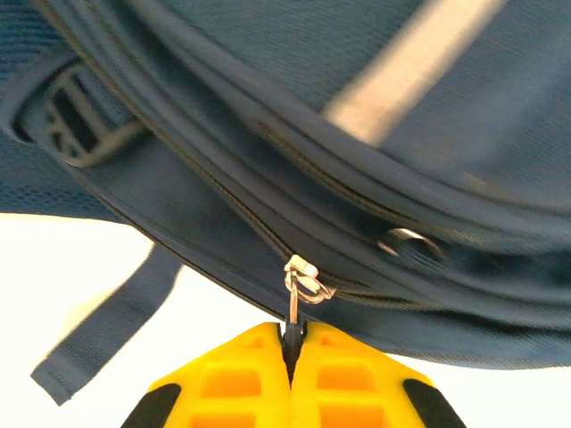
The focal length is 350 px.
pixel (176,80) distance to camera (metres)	0.086
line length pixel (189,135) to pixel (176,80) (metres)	0.013
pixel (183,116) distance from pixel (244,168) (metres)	0.020
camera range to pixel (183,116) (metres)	0.088
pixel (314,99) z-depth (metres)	0.080
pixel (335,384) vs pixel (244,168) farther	pixel (244,168)
